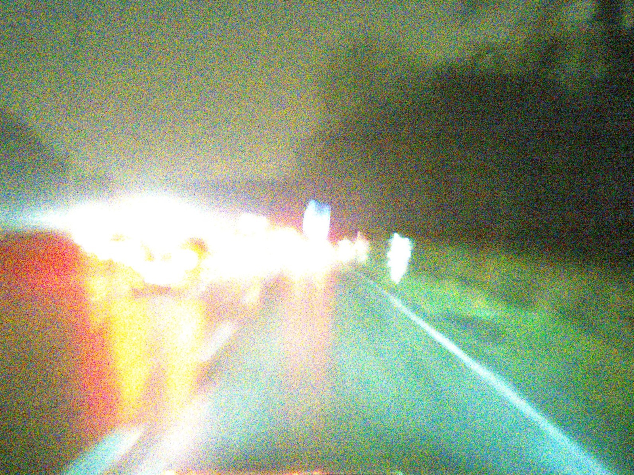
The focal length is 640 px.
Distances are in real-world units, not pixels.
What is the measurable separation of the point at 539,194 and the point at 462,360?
59.7 feet

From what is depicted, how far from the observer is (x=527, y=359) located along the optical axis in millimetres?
7976

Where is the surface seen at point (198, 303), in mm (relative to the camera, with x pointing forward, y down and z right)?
(14416, 1393, -2643)

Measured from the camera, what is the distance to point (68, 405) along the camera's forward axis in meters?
5.85

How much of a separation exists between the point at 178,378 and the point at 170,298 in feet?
24.7

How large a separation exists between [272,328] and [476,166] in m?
18.0

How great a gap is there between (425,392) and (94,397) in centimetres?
322

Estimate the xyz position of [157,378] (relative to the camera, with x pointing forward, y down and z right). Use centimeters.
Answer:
(684, 142, -168)

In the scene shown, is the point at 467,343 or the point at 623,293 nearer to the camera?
the point at 467,343

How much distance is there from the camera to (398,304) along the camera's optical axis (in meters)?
14.5

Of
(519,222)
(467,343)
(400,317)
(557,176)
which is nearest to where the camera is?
(467,343)

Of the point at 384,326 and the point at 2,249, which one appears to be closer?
the point at 384,326

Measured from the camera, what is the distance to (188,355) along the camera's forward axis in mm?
8105

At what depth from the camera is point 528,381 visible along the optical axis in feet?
22.6

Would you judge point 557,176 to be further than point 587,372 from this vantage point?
Yes

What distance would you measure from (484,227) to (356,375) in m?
14.0

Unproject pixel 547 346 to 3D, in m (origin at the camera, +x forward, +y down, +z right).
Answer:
(9.15, 1.51, 3.33)

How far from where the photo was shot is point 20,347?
8.83 meters

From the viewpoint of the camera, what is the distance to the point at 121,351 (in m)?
8.53

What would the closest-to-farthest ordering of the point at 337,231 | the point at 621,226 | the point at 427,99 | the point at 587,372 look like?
the point at 587,372
the point at 621,226
the point at 427,99
the point at 337,231

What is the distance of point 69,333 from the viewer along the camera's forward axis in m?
9.87

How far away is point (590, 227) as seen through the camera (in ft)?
39.6

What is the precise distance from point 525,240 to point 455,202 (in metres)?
9.17
